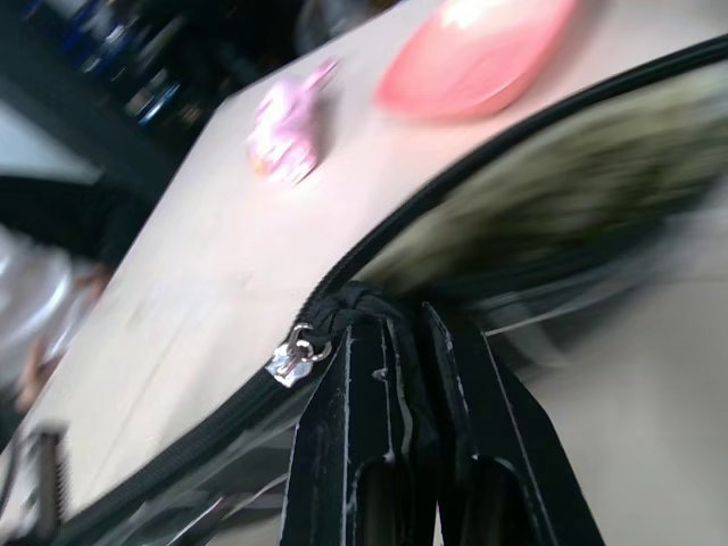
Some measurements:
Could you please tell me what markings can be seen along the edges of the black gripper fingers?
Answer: Pale scuffs and worn edges
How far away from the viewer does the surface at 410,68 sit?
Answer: 38.1 cm
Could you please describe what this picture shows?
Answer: A black gripper holds the dark fabric by the zip of an open pouch on a pale table, with a pink dish and a small pink item nearby.
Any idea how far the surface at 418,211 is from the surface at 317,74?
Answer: 41.1 cm
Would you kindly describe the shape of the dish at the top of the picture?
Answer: It is a shallow dish with a rounded, curved outline.
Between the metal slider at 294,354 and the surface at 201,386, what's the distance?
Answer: 28.6 cm
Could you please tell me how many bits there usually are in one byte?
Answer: Eight bits
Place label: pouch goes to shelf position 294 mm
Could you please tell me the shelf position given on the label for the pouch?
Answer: 294 mm
